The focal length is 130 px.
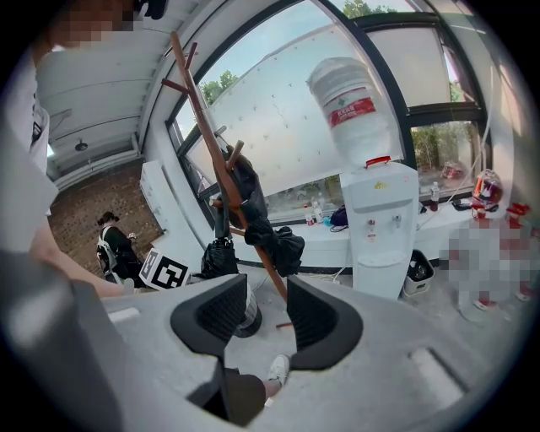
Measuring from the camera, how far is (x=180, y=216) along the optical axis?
175.4 centimetres

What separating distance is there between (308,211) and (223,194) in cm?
89.3

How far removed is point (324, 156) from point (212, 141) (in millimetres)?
950

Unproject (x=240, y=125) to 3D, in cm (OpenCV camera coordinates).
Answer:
(-26.6, -88.2, 118.0)

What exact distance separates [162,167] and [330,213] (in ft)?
8.05

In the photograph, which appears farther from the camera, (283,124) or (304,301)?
(283,124)

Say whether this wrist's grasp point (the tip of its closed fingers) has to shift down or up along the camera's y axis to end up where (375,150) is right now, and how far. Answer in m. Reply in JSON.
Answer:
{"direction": "up", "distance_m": 0.273}

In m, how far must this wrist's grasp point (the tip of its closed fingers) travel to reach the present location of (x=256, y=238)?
0.24

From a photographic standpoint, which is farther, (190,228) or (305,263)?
(190,228)

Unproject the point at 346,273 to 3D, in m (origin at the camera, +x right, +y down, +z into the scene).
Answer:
(0.656, 0.524, 0.896)

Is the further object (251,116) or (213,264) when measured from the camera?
(251,116)

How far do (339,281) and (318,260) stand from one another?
24.7 cm

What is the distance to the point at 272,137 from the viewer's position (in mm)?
1103

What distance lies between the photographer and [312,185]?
1.21m

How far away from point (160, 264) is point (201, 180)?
7.169 ft

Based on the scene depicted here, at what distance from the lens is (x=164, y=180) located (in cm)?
161.0

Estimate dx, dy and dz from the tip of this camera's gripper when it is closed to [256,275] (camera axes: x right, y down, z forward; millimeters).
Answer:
(-114, 697, 1274)

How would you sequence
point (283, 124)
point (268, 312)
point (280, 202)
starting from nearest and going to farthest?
point (268, 312) → point (283, 124) → point (280, 202)

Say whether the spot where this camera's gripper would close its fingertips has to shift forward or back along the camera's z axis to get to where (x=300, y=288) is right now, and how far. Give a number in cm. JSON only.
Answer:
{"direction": "back", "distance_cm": 2.4}

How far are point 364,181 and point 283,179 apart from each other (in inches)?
35.44

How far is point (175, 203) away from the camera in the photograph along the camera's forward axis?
172.6 cm

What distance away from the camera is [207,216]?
7.080 ft

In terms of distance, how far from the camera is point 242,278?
99 millimetres

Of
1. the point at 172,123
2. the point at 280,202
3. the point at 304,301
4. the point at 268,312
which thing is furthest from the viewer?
the point at 172,123

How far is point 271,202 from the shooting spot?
1.55 metres

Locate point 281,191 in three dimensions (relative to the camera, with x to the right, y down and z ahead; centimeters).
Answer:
(15.3, -19.9, 131.5)

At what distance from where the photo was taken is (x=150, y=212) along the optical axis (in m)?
2.13
